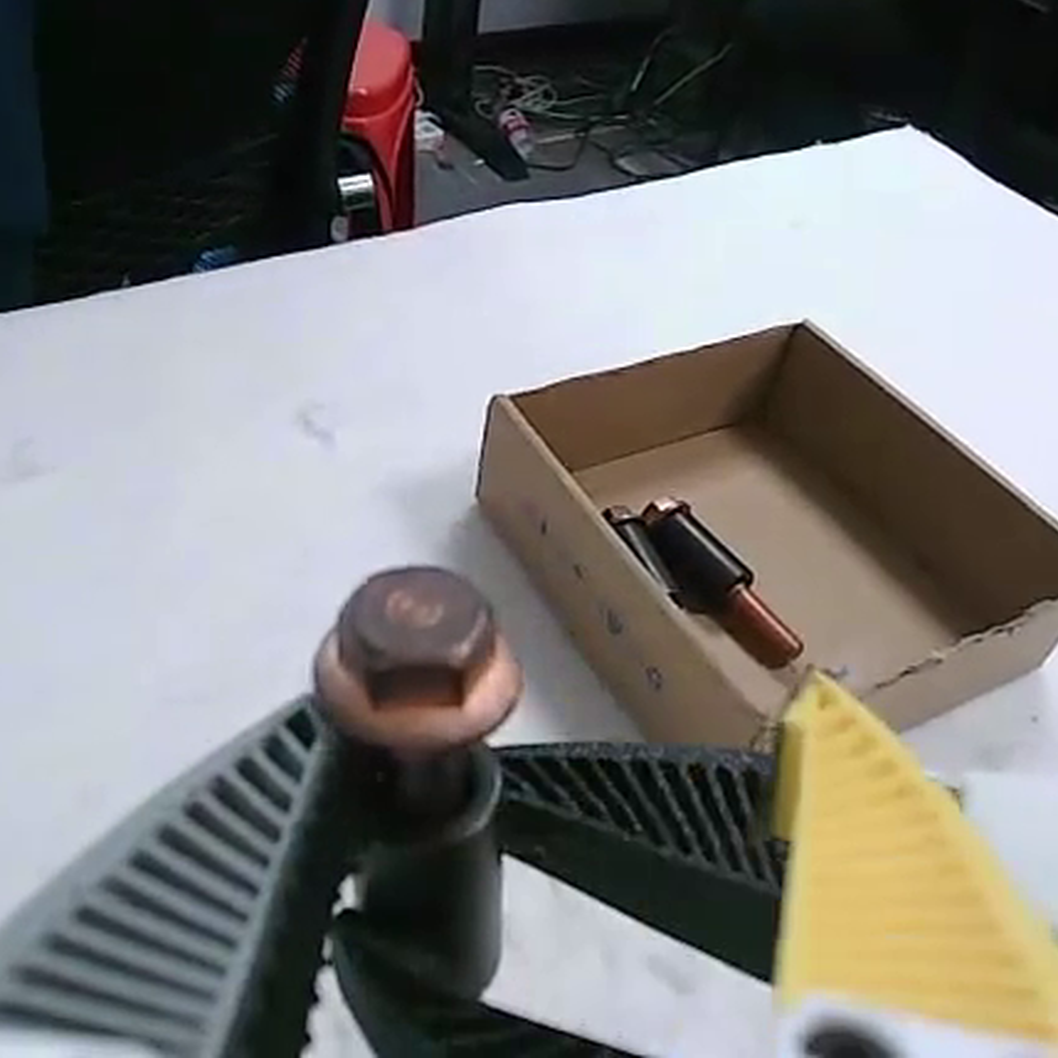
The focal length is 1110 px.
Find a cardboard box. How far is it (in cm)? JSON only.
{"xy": [926, 583], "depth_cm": 40.9}
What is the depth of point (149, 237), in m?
0.77
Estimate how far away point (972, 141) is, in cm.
155.1
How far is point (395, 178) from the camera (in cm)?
161.8
